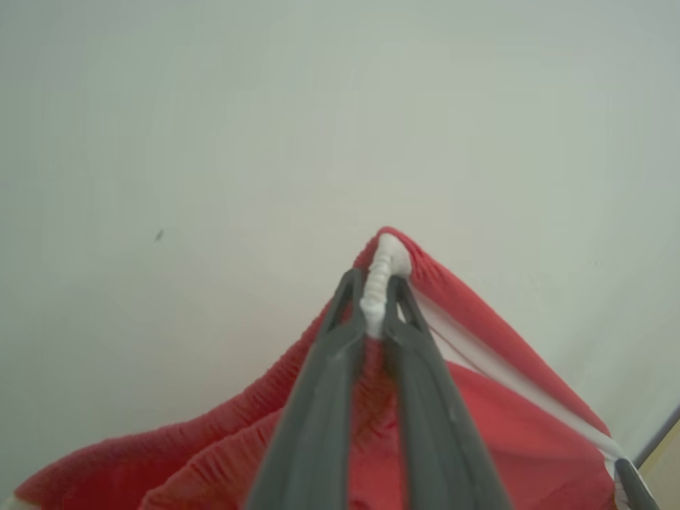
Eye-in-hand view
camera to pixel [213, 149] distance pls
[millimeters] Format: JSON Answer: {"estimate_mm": 265}
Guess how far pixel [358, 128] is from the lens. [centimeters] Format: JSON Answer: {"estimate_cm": 31.4}
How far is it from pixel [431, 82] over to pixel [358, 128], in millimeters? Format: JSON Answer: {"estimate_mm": 94}
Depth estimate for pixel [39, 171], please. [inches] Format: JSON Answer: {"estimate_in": 9.0}
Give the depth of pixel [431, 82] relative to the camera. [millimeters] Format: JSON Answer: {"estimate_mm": 335}
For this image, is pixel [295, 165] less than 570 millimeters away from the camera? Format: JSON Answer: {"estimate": true}
